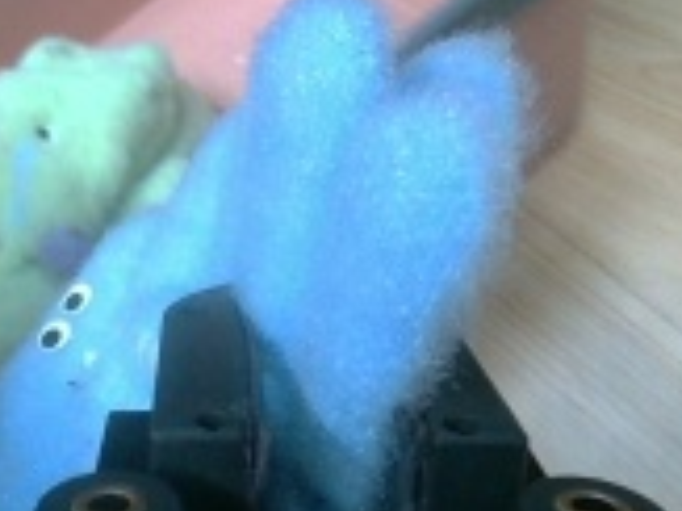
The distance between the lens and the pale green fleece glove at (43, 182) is 26.4 cm.
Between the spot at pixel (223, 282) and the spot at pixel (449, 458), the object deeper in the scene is the spot at pixel (223, 282).
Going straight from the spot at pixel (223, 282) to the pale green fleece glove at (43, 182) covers 18.3 cm.
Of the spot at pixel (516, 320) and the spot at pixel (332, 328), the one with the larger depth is the spot at pixel (516, 320).
